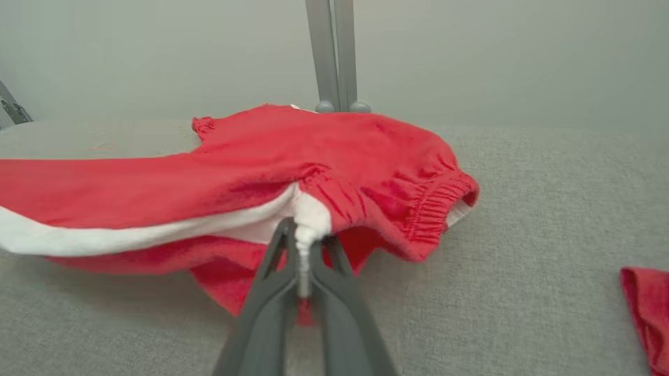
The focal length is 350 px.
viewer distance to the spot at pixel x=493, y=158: 12.2 inches
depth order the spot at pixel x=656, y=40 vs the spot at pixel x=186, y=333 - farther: The spot at pixel x=656, y=40
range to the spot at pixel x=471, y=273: 8.6 inches
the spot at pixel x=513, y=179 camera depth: 11.1 inches
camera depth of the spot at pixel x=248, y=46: 25.3 inches
